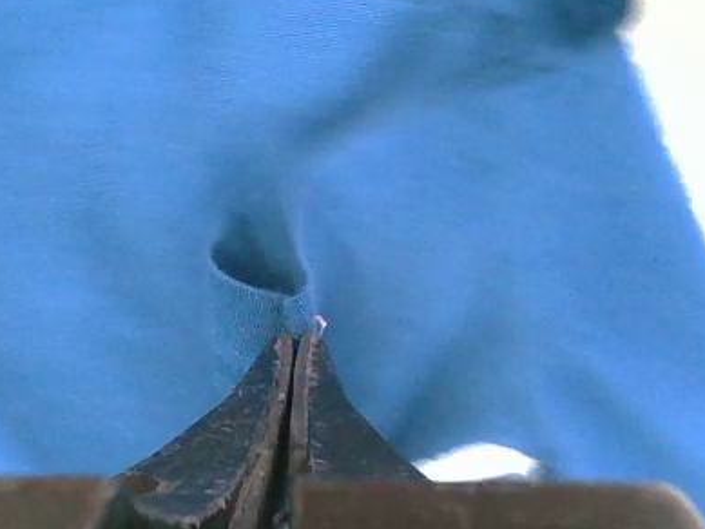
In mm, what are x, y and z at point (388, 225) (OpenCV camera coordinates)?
(9, -10, 179)

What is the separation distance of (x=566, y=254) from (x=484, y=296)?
0.026 metres

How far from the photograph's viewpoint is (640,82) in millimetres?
188

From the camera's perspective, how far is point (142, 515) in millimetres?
40

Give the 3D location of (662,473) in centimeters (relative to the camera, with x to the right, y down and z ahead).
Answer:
(9.4, 6.4, 22.0)

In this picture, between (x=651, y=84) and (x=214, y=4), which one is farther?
(x=651, y=84)

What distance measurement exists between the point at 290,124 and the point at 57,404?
0.302ft

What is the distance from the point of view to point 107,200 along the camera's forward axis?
0.548ft

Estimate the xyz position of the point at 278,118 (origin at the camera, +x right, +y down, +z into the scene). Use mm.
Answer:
(-17, -34, 166)

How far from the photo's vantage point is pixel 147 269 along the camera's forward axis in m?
0.172

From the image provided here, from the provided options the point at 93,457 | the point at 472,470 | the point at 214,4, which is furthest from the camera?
the point at 472,470

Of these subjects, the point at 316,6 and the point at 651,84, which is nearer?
the point at 316,6

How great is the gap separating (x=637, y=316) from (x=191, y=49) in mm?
141

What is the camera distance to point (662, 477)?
8.68 inches

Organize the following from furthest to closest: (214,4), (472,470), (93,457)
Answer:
(472,470) > (93,457) > (214,4)

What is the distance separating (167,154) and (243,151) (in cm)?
1.8

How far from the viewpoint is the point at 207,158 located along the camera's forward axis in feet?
0.547

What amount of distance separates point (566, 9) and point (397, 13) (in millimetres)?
43

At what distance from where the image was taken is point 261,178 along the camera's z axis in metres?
0.169

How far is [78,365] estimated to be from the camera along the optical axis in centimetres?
17.6

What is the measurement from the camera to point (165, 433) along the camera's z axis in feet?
0.601

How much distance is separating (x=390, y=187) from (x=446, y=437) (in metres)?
0.074

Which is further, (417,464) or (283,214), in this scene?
(417,464)
